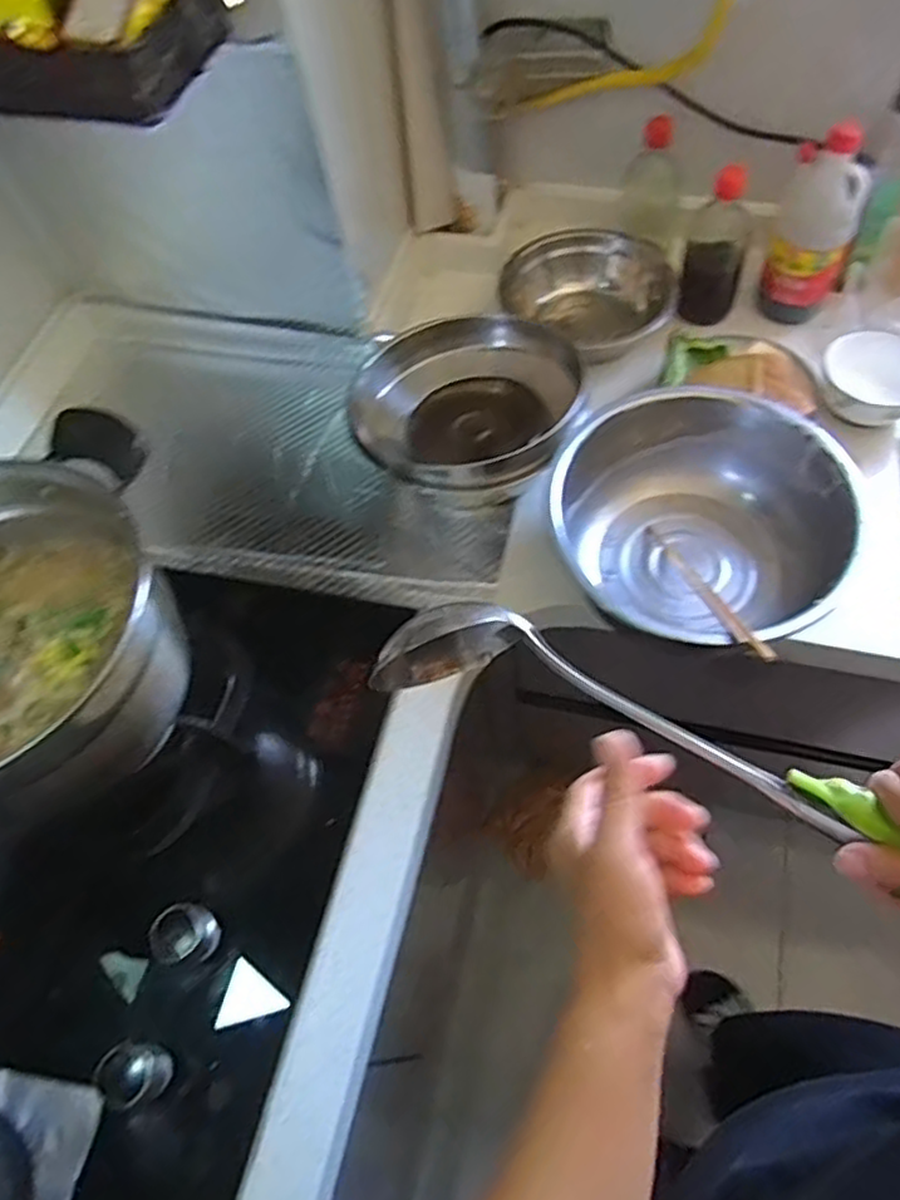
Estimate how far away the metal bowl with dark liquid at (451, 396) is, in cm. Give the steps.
Edge pixels: (346, 405), (584, 405)
True span ≈ 26.3 cm
Span in pixels = 584 - 346 = 238 px
Focal length ≈ 750 px
Depth = focal length × true span / span in pixels = 750 × 26.3 / 238 = 82.9 cm
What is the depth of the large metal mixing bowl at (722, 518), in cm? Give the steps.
Edge pixels: (548, 514), (862, 514)
True span ≈ 32.2 cm
Span in pixels = 862 - 548 = 314 px
Depth = focal length × true span / span in pixels = 750 × 32.2 / 314 = 76.9 cm
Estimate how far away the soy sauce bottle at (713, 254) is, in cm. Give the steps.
Edge pixels: (734, 164), (699, 326)
True span ≈ 20.8 cm
Span in pixels = √((734 - 699)² + (326 - 164)²) = 166 px
Depth = focal length × true span / span in pixels = 750 × 20.8 / 166 = 94.0 cm
